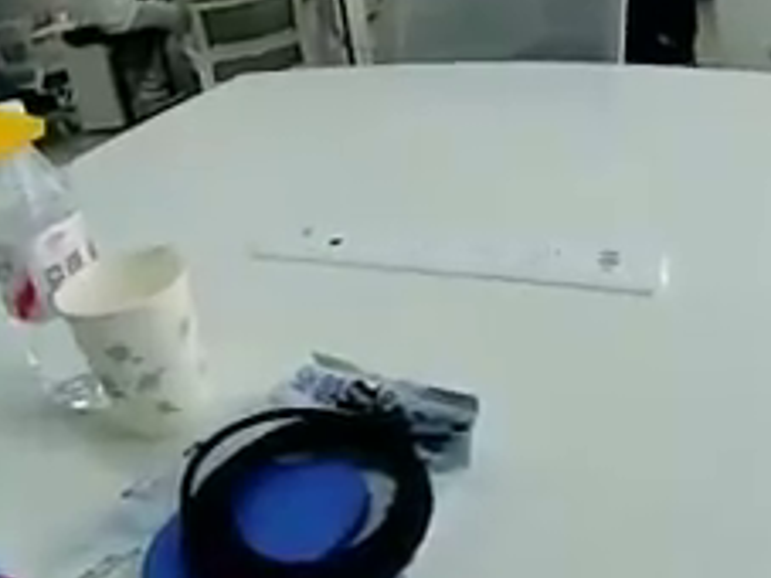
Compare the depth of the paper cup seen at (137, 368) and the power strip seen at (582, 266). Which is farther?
power strip
